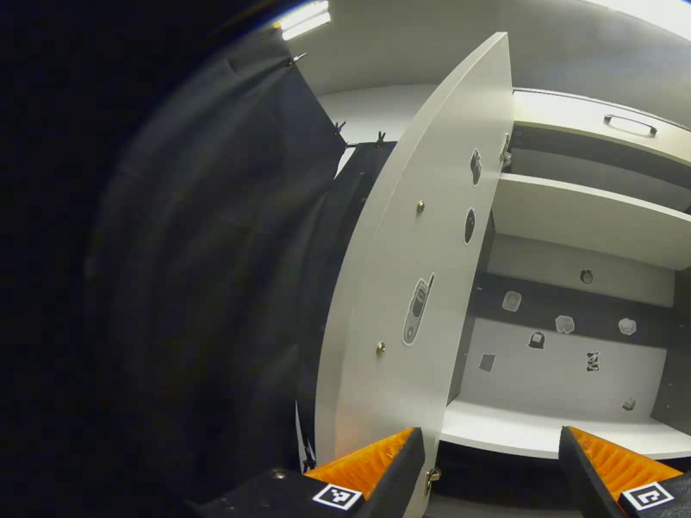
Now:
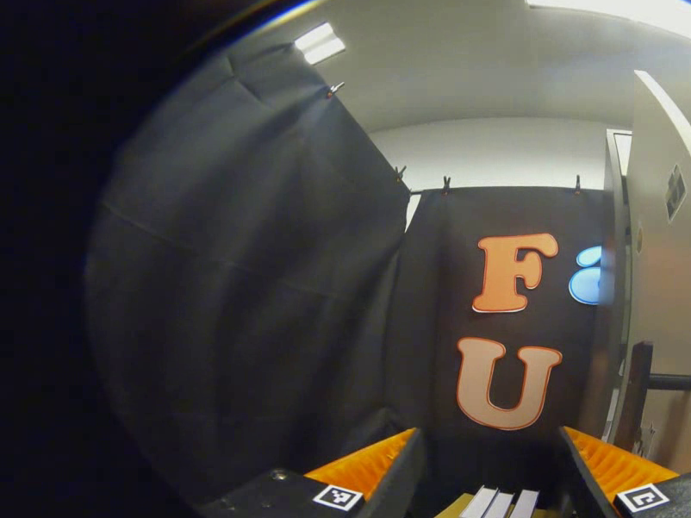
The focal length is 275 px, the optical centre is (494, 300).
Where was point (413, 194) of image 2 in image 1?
[349, 147]
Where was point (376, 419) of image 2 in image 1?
[288, 355]
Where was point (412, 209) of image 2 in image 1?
[345, 159]
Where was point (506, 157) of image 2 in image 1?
hidden
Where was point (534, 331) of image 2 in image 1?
hidden
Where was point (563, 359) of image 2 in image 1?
hidden
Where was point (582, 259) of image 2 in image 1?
hidden
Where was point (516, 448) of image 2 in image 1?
hidden
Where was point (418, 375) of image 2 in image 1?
[327, 311]
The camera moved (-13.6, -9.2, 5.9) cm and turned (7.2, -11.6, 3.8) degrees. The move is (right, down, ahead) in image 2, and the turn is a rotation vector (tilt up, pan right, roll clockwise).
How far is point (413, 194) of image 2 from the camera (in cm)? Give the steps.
Match in image 1: (349, 147)
Lens distortion: too large to triangulate
Depth ≈ 112.4 cm
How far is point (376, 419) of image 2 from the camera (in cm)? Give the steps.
Match in image 1: (288, 355)
Lens distortion: too large to triangulate
Depth ≈ 74.7 cm
